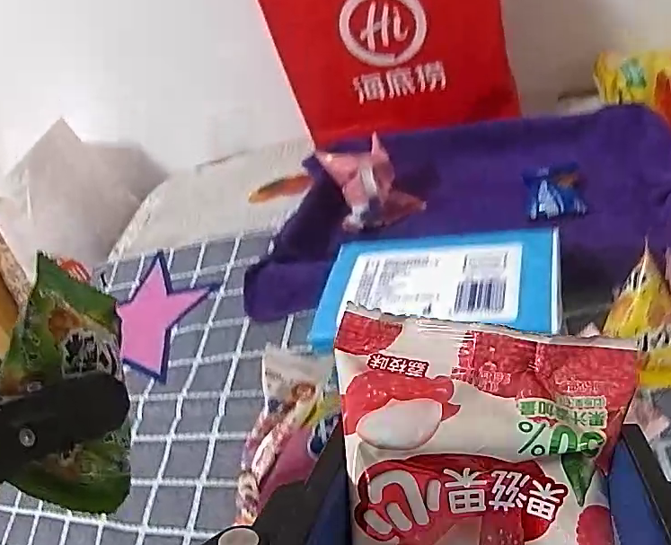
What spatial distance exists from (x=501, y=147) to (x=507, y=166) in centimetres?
2.6

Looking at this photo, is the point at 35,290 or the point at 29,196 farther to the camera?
the point at 29,196

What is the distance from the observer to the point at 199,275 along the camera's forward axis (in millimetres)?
555

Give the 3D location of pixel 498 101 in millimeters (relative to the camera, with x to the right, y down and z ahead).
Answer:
(160, -177, 530)

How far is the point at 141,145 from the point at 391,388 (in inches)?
30.45

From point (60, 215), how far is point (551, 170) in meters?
0.622

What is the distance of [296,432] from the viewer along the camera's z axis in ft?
0.943

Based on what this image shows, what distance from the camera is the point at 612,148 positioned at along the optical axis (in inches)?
18.09

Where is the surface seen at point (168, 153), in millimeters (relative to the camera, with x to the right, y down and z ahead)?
(-255, -172, 786)

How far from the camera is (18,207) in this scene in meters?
0.669

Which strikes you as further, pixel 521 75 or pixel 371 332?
pixel 521 75

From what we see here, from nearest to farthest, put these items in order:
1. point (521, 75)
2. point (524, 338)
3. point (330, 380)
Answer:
1. point (524, 338)
2. point (330, 380)
3. point (521, 75)

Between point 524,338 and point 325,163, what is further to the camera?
point 325,163

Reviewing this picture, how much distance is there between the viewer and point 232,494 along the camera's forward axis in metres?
0.344

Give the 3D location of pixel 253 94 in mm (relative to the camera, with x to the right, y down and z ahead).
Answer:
(-117, -232, 705)

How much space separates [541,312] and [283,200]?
37.8 centimetres

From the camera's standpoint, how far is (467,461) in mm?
97

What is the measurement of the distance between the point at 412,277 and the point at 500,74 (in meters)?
0.279

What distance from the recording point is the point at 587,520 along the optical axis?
0.293 ft

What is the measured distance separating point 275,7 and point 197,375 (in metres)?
0.349

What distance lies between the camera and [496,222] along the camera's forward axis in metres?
0.452

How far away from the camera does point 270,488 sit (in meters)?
0.276

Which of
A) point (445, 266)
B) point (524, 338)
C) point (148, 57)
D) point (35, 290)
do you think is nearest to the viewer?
point (524, 338)
